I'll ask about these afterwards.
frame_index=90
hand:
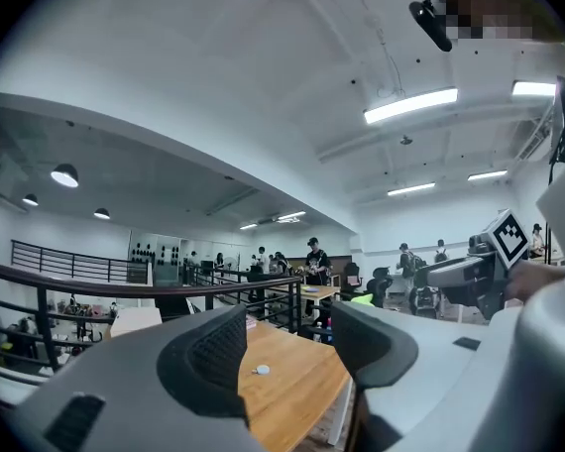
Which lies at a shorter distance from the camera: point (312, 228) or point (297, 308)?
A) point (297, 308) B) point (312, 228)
A
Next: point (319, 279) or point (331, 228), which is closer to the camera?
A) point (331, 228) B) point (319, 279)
B
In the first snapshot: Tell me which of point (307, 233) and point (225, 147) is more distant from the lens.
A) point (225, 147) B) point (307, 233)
B
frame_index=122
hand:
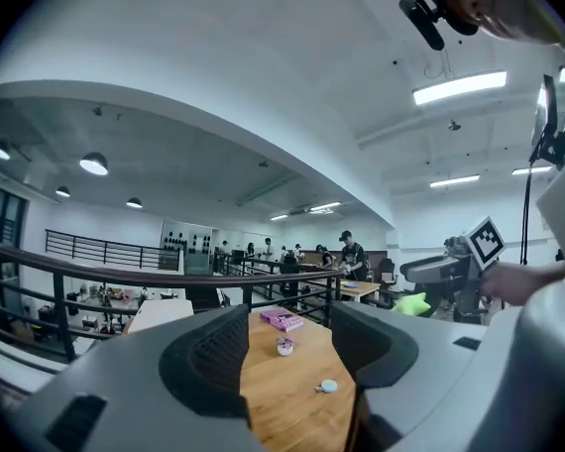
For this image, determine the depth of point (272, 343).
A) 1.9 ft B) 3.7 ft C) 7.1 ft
A
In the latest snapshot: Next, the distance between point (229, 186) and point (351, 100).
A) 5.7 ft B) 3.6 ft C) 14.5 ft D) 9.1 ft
C
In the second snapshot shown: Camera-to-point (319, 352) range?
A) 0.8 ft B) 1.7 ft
B
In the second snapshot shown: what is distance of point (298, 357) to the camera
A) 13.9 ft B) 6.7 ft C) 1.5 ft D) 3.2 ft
C
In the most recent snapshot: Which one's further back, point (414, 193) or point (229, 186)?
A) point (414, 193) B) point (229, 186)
B
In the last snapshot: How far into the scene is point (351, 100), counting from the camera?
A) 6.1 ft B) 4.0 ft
A
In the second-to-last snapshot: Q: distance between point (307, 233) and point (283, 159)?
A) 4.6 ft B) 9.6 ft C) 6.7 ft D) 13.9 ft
D
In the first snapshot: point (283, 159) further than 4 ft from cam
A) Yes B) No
A
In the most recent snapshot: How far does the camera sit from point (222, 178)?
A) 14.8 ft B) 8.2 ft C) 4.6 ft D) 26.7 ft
A
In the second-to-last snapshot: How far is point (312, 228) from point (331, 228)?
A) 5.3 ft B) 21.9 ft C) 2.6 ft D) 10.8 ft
C
